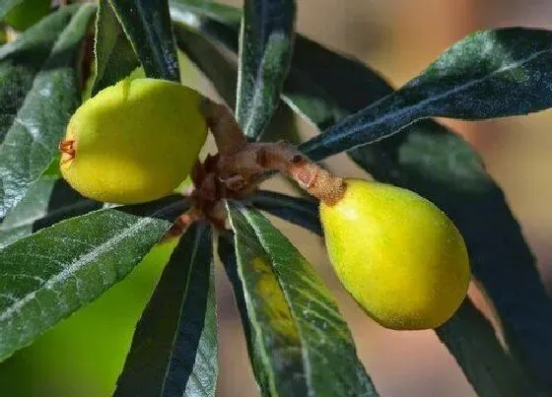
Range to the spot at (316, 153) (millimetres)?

About 445 mm

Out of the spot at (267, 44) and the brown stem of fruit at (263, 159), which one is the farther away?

The spot at (267, 44)

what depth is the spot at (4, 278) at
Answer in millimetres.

About 378 mm

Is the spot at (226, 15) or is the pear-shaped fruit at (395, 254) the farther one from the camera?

The spot at (226, 15)

